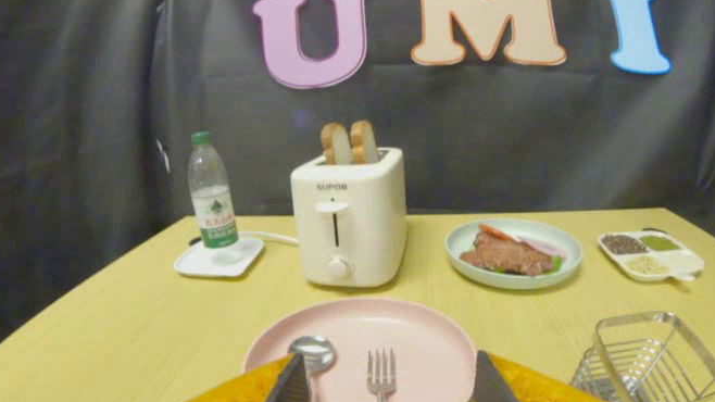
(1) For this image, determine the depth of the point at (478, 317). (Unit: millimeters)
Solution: Somewhere near 366 millimeters.
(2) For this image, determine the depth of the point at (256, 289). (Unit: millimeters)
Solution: Somewhere near 467 millimeters.
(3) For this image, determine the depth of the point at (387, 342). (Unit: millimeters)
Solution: Somewhere near 332 millimeters.
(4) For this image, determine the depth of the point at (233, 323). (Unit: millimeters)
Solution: Somewhere near 385 millimeters.
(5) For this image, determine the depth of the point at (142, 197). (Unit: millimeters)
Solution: Somewhere near 815 millimeters.
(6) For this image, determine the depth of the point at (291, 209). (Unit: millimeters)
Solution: Somewhere near 855 millimeters.
